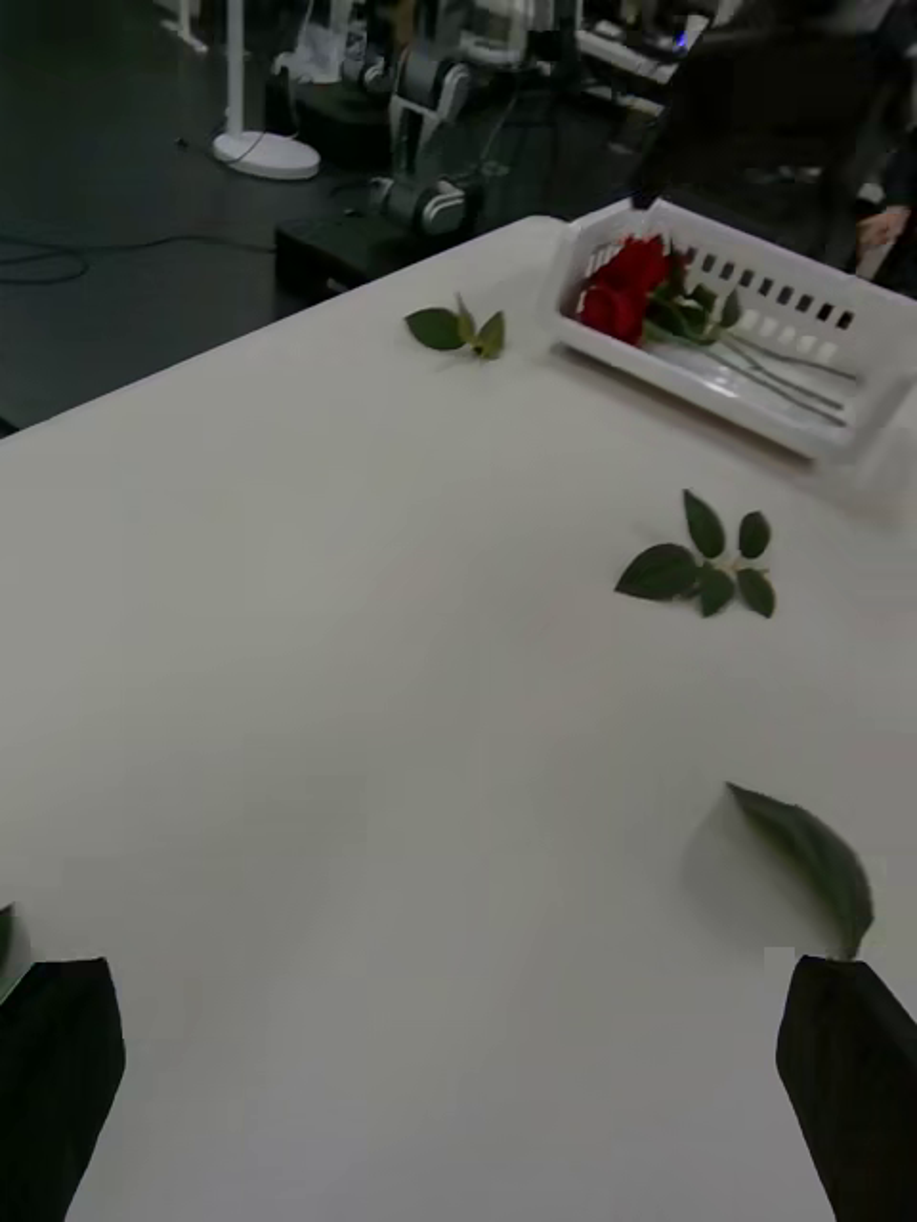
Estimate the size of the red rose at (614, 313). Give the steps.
Real size ≈ 6.6 cm
Edges: (581, 306), (642, 319)
Apparent size = sqrt((642 - 581)^2 + (319 - 306)^2) = 62 px
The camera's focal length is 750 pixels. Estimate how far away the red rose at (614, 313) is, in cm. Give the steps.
Distance from the camera = focal length * real size / apparent size = 750 * 6.6 / 62 = 79.8 cm
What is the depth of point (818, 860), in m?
0.399
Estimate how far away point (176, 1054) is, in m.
0.297
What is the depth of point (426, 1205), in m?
0.280
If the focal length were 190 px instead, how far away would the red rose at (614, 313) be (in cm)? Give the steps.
Distance from the camera = focal length * real size / apparent size = 190 * 6.6 / 62 = 20.2 cm
